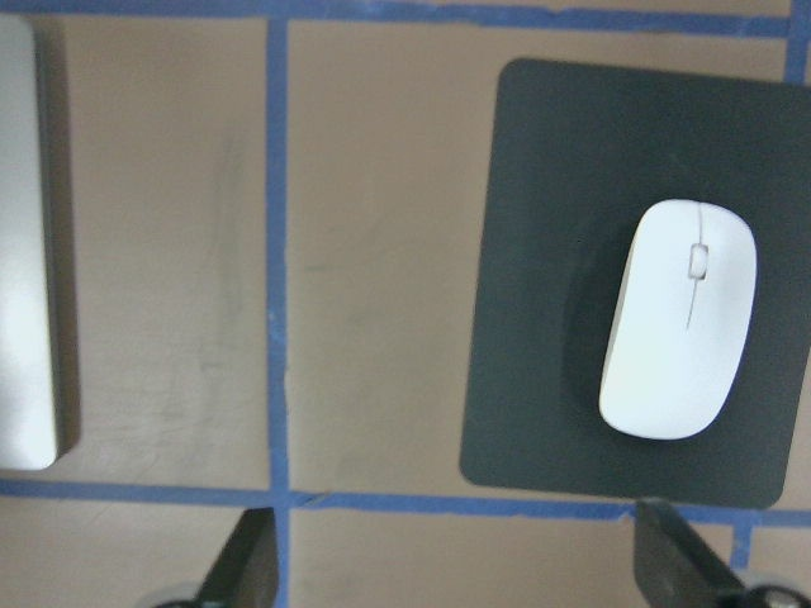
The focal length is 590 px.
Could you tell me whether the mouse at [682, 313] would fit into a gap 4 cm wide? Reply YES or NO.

NO.

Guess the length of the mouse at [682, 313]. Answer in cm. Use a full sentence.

Based on the photo, the length of the mouse at [682, 313] is estimated at 11.2 cm.

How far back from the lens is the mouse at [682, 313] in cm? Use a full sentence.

Seen from the camera, the mouse at [682, 313] lies at a depth of 26.2 cm.

